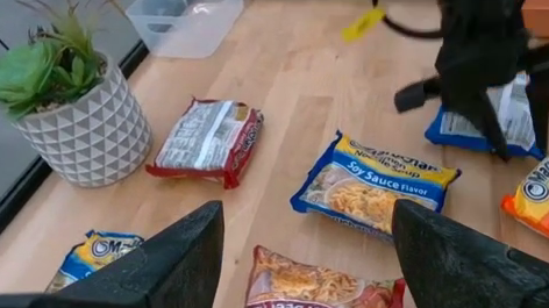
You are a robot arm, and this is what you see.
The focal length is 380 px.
Query: Which has the larger distance to the camera, pixel 207,87 or pixel 177,135?
Result: Pixel 207,87
Query: Give the 3D distance separating pixel 12,29 and pixel 173,126. Answer in metres.
Result: ~3.188 m
Query: How far does pixel 191,226 lie from the point of view of this shot, in metres?
Result: ~0.089 m
